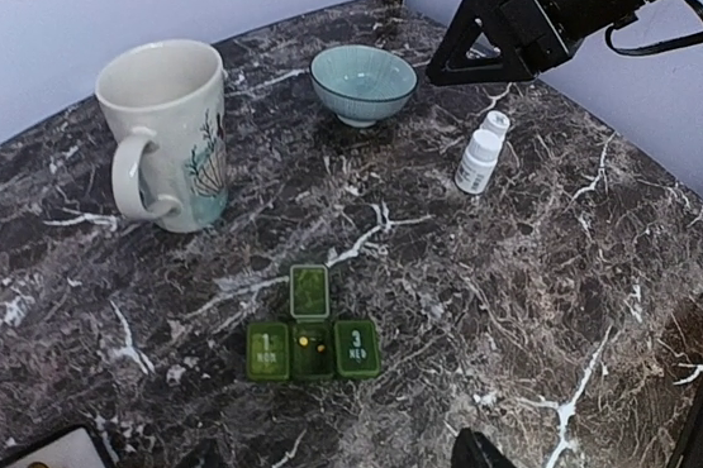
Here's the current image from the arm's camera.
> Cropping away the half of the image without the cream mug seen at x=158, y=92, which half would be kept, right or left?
left
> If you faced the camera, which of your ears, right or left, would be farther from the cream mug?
left
